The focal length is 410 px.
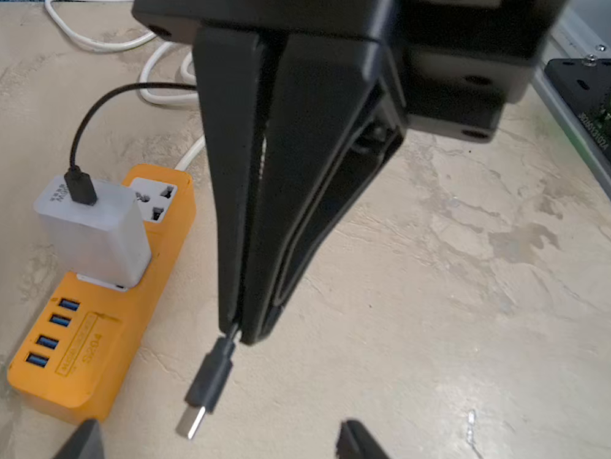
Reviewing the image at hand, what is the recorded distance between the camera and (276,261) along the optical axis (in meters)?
0.104

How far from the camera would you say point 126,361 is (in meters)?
0.218

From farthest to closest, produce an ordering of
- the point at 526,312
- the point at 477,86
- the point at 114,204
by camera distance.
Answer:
the point at 526,312
the point at 114,204
the point at 477,86

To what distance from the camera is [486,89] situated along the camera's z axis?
11.8cm

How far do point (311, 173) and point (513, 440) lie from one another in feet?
0.674

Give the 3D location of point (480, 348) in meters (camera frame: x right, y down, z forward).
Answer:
(0.097, 0.064, 0.266)

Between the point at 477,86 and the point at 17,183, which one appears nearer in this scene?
the point at 477,86

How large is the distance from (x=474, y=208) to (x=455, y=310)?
9.0cm

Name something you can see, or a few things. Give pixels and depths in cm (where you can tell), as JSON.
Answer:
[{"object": "orange power strip", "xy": [95, 342], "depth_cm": 20.0}, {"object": "black charging cable", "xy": [210, 380]}]

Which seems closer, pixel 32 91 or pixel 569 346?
pixel 569 346

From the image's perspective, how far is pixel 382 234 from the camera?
0.311 m

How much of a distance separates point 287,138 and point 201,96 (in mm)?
25

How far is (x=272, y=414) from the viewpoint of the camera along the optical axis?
0.224 m

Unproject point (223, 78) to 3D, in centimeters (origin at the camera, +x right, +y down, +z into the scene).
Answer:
(-2.1, -3.5, 9.7)

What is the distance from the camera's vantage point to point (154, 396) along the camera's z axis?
0.718 ft

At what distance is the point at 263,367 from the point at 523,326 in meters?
0.158

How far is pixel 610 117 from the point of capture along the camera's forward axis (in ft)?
1.288

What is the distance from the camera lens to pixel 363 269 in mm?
290
